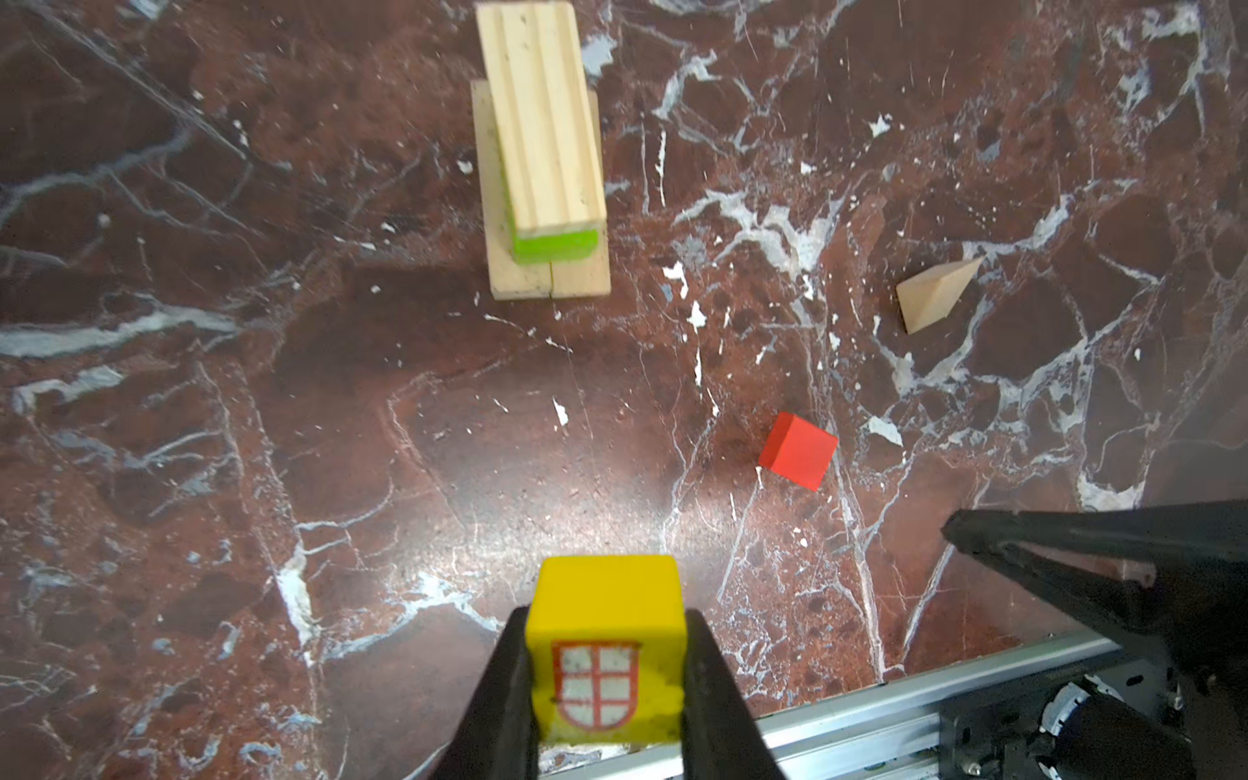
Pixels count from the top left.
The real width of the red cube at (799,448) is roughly 3.5 centimeters.
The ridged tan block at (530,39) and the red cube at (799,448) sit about 20.2 centimeters from each other.
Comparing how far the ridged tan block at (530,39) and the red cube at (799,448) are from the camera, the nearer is the ridged tan block.
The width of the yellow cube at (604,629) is 2.9 centimeters.
